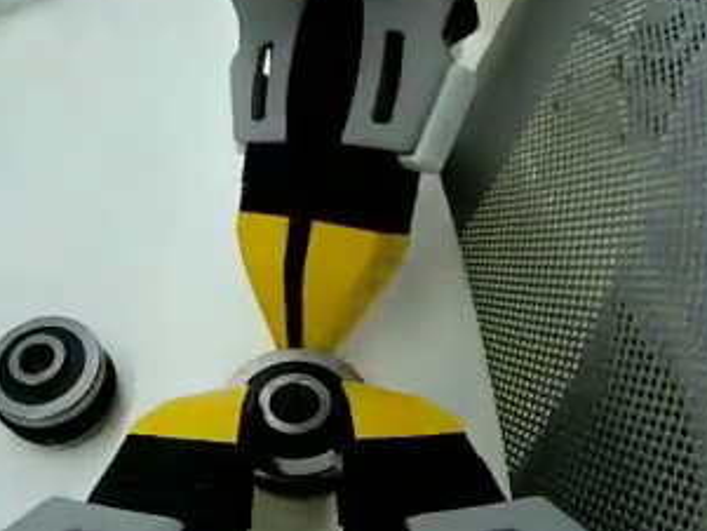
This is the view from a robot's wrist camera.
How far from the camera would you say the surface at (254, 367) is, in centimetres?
Around 14.0 centimetres.
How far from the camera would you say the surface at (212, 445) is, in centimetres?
Around 8.6 centimetres.
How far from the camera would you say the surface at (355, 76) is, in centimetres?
Around 13.5 centimetres.
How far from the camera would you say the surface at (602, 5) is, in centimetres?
Around 17.7 centimetres.
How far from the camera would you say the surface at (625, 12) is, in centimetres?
Around 16.6 centimetres.
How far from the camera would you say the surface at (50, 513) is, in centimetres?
Around 5.6 centimetres.
